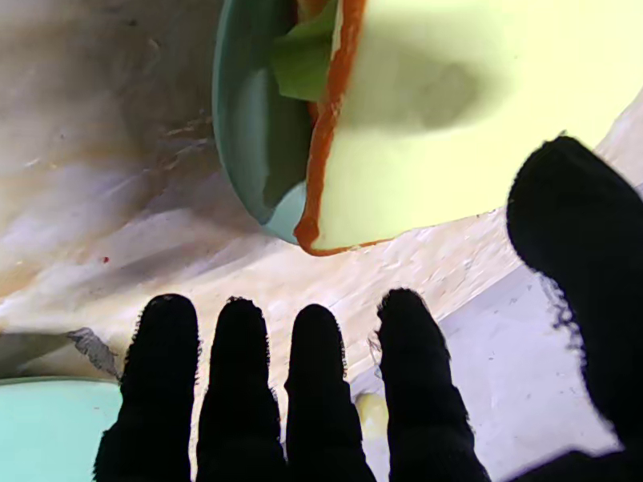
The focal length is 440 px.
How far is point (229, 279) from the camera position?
8.08 inches

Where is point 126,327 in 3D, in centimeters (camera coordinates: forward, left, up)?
(18.9, 8.0, -3.6)

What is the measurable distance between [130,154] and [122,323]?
0.276ft

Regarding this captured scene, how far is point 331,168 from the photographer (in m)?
0.12

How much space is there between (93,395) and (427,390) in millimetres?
139

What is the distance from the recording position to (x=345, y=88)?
0.10 meters

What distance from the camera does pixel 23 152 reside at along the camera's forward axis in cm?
11.5

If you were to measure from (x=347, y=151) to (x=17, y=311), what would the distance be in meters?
0.12

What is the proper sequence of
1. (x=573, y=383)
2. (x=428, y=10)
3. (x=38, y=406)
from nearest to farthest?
(x=428, y=10) → (x=38, y=406) → (x=573, y=383)

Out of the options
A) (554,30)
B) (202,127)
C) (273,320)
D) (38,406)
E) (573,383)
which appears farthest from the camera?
(573,383)

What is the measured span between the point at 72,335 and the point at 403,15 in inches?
6.37

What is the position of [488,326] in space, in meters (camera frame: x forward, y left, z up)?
(0.529, -0.207, -0.105)

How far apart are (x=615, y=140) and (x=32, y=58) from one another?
17.88 inches

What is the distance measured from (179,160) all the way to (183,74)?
1.16 inches

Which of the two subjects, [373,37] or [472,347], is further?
[472,347]

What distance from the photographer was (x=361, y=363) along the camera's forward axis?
0.43 meters

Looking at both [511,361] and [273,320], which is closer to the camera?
[273,320]

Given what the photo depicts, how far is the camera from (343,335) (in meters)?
0.34

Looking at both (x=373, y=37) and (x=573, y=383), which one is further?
(x=573, y=383)

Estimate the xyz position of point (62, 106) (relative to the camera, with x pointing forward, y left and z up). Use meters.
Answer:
(0.112, 0.064, 0.033)

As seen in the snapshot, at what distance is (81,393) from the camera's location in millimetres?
181

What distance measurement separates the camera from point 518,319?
0.54m

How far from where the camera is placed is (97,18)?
0.331ft
